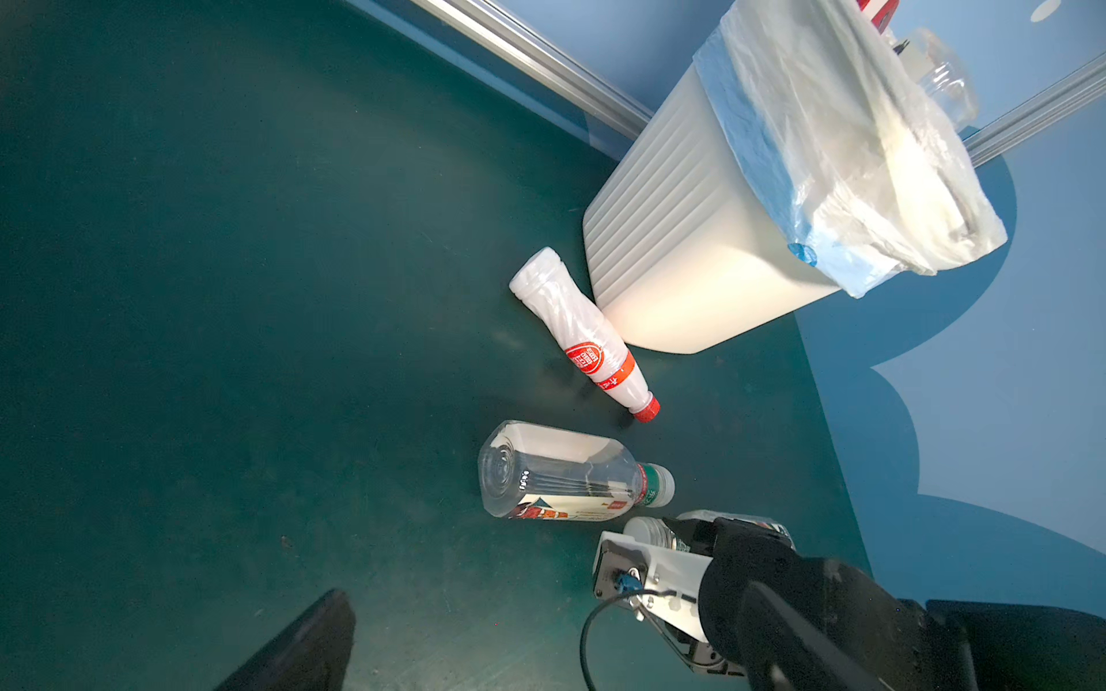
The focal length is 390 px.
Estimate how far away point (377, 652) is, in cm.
25.2
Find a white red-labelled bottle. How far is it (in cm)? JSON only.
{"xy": [543, 284], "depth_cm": 35.5}
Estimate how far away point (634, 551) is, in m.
0.255
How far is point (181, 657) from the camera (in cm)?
20.7
